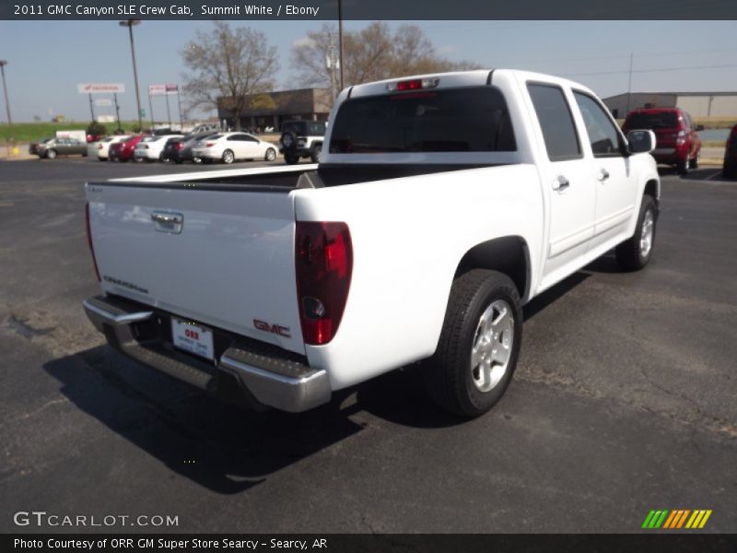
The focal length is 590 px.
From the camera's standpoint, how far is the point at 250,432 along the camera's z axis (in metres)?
3.33

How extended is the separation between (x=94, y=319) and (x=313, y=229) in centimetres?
178

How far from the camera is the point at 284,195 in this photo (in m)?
2.35

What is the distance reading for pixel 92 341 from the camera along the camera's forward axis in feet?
16.0

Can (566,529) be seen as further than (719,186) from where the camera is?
No

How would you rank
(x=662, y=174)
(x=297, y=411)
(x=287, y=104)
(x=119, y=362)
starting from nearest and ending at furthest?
(x=297, y=411)
(x=119, y=362)
(x=662, y=174)
(x=287, y=104)

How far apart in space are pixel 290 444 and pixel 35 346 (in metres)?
2.85

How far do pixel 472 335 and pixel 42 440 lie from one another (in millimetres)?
2460

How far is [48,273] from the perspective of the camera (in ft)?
23.7

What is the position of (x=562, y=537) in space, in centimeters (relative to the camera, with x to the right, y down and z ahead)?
(79, 107, 239)

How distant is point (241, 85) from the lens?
5369 centimetres

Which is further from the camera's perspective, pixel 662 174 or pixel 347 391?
pixel 662 174

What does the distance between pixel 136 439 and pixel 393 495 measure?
1.52 metres

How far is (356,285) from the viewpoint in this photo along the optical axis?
241 cm

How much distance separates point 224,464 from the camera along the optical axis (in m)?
2.99

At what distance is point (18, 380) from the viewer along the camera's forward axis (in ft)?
13.5

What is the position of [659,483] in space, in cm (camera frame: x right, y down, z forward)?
(135, 96, 272)

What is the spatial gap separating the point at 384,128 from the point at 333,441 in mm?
2551

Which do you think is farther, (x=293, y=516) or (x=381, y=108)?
(x=381, y=108)

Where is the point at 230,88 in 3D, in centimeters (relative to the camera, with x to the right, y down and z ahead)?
(-1260, -1715, 5366)

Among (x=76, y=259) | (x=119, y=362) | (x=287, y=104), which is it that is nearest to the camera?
(x=119, y=362)

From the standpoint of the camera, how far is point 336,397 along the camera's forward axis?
3.70 m

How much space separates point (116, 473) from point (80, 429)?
63 cm
